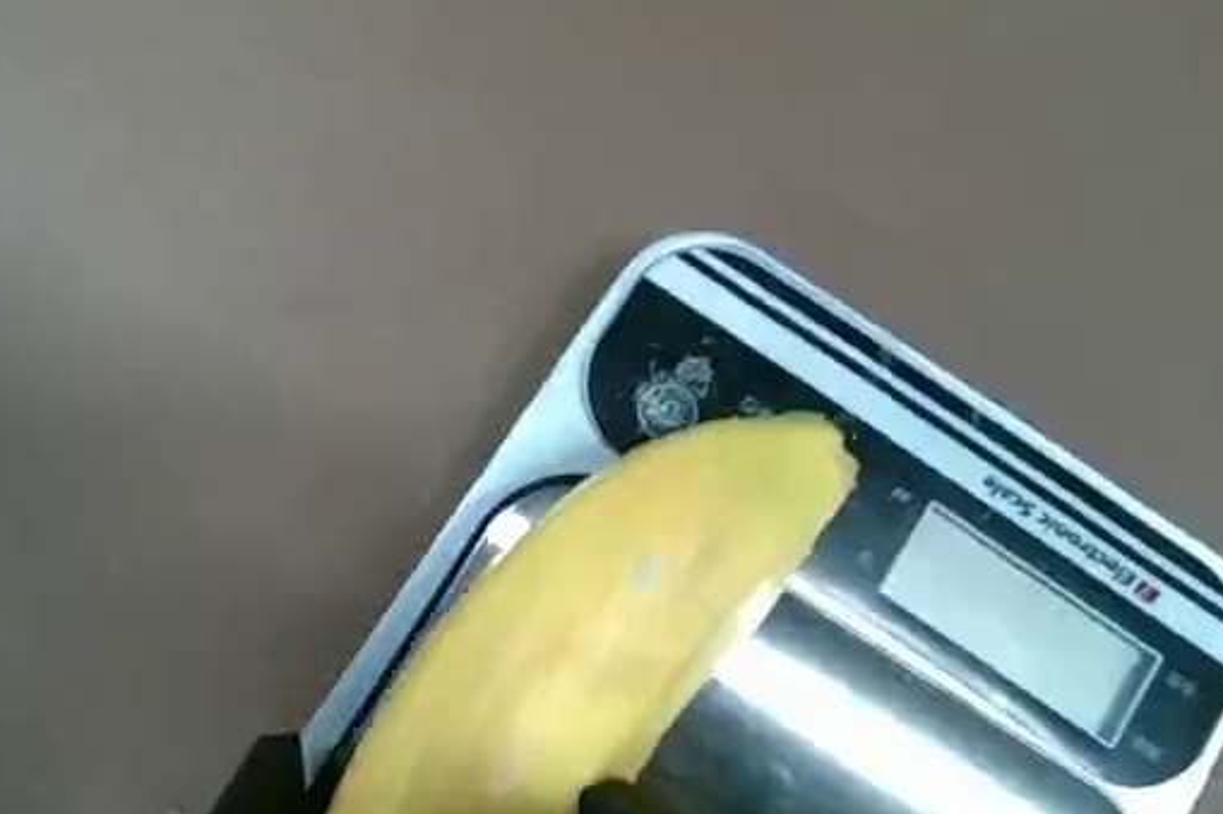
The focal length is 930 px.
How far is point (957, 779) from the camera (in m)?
0.167
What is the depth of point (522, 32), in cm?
20.8
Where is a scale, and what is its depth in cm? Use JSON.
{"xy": [991, 587], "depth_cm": 17.7}
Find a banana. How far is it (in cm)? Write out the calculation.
Location: (577, 680)
Opposite edges: (423, 644), (641, 768)
Apparent size = √((641 − 423)² + (768 − 644)²) = 251 px
True size ≈ 3.6 cm
Depth = focal length × true size ÷ apparent size = 930 × 3.6 ÷ 251 = 13.3 cm
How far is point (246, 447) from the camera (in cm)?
19.0
